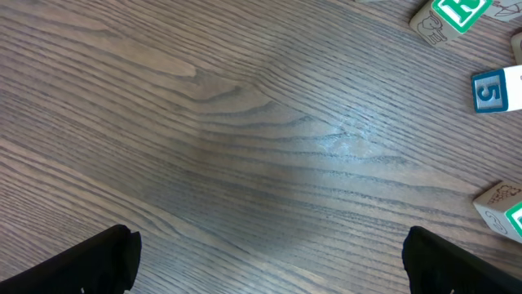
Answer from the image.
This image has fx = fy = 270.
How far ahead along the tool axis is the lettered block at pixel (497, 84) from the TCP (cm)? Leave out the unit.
11.2
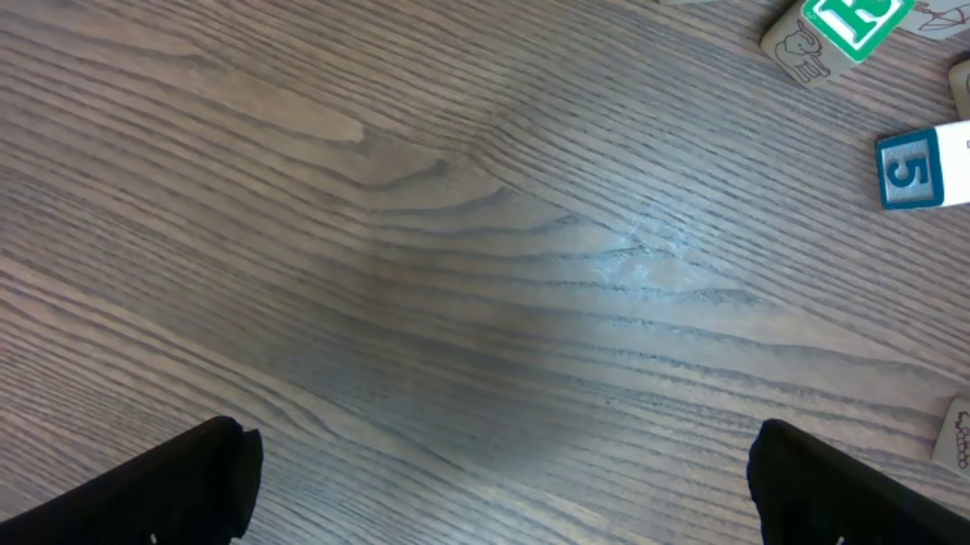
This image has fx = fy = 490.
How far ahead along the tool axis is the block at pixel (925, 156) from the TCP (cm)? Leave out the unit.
11.2
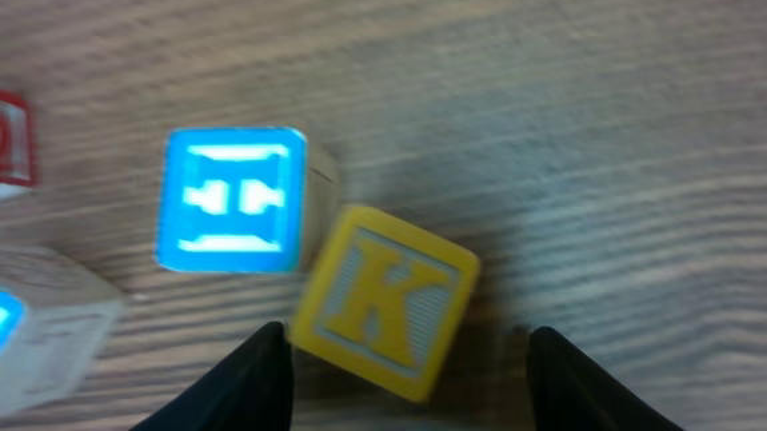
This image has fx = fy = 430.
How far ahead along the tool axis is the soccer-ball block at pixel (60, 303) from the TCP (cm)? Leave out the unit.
0.7
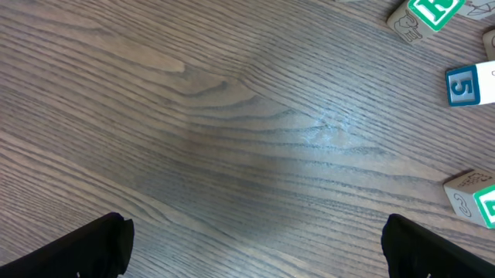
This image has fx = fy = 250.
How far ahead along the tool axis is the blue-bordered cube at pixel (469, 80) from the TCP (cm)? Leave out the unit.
11.6
